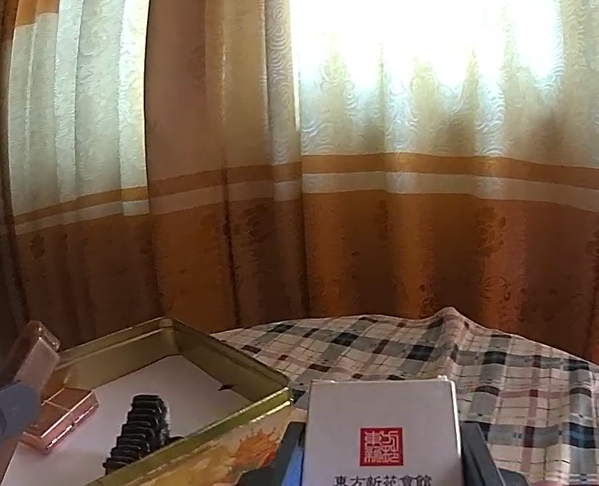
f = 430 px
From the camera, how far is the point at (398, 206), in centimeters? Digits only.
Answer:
67.5
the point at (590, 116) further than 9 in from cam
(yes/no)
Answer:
yes
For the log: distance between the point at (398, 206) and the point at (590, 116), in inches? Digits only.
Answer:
13.3
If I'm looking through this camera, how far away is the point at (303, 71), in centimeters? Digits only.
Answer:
72.1
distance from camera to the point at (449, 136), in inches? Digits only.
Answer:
26.2
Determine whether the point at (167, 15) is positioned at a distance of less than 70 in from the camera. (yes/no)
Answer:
yes
